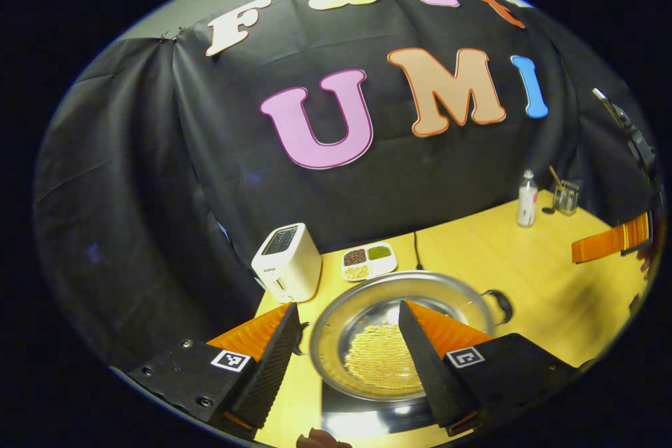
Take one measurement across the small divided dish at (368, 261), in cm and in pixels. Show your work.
Real size ≈ 15.9 cm
Edge pixels: (342, 268), (394, 254)
Size in the image = √((394 − 342)² + (268 − 254)²) = 54 px
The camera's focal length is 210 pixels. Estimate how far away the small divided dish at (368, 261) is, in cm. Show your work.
Depth = focal length × real size / size in the image = 210 × 15.9 / 54 = 61.8 cm
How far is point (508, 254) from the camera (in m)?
0.44
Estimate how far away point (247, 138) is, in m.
0.55
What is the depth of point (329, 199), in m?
0.63
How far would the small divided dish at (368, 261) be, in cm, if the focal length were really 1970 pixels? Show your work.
Depth = focal length × real size / size in the image = 1970 × 15.9 / 54 = 580.1 cm
